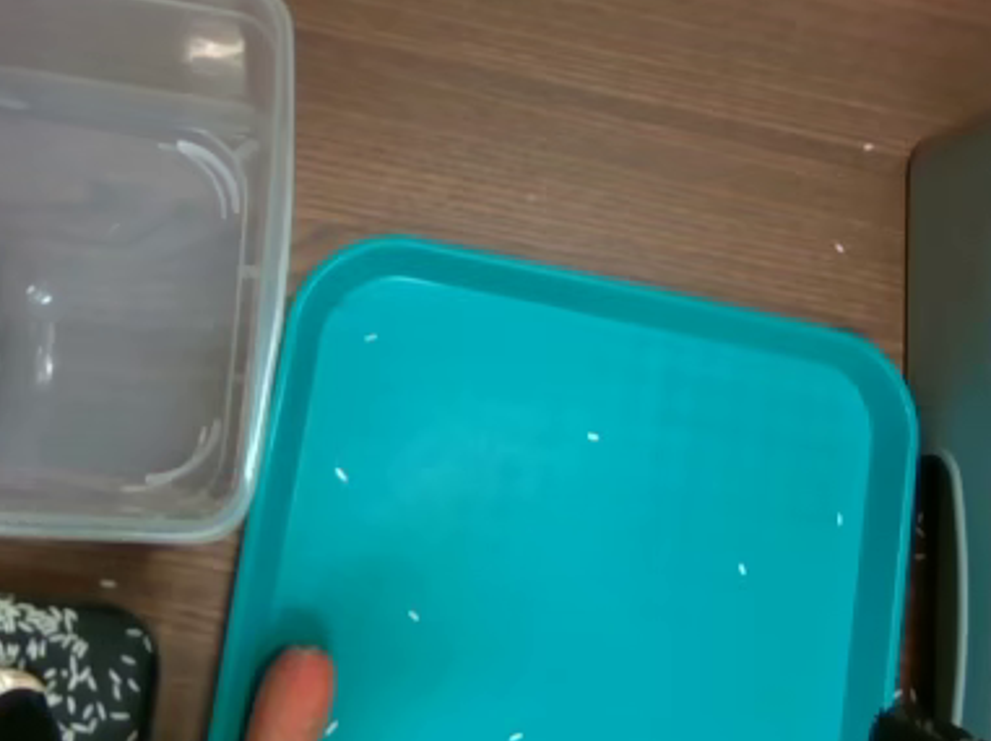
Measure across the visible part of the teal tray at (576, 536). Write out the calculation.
Real size ~ 30.3 cm
Edge pixels: (240, 565), (895, 635)
Apparent size = sqrt((895 - 240)**2 + (635 - 565)**2) = 659 px
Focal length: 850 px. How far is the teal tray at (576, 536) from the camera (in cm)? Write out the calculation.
Depth = focal length * real size / apparent size = 850 * 30.3 / 659 = 39.1 cm
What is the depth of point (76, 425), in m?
0.347
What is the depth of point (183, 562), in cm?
35.3
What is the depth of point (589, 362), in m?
0.393
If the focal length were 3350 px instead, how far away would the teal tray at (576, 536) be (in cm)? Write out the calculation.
Depth = focal length * real size / apparent size = 3350 * 30.3 / 659 = 154.0 cm
